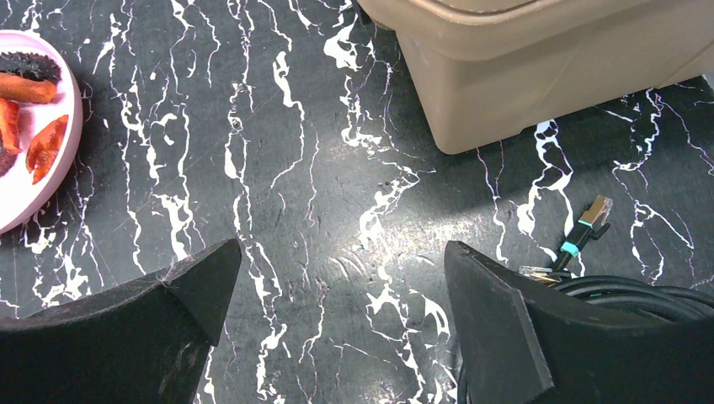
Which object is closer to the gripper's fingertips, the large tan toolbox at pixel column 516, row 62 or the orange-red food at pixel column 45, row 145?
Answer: large tan toolbox
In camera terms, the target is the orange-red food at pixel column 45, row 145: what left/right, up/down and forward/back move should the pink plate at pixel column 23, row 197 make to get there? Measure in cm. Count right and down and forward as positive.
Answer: [2.7, -4.4, -0.9]
